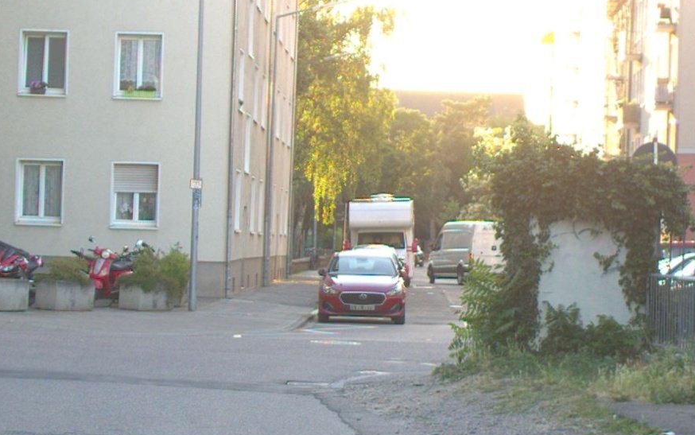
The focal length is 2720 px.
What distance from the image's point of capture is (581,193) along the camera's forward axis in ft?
102

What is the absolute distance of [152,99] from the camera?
215 feet

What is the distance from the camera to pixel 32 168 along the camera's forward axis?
2580 inches

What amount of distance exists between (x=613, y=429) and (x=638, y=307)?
9.21 m

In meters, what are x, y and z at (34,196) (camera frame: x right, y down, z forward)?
(-7.54, -0.50, 65.56)

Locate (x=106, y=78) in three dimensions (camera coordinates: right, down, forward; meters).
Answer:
(-5.81, -3.32, 65.47)

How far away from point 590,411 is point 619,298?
7.74 m

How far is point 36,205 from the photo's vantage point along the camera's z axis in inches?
2580

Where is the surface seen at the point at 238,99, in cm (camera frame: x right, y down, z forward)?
(-263, -281, 6541)

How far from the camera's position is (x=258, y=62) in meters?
66.2

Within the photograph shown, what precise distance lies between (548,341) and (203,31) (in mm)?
35125

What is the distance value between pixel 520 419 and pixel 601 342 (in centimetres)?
720

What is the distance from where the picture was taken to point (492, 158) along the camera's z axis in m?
32.3

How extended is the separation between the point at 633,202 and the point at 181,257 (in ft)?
79.4

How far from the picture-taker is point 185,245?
215 feet

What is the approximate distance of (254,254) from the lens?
2601 inches

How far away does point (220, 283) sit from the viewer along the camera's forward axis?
5502cm

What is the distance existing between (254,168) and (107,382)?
36119mm
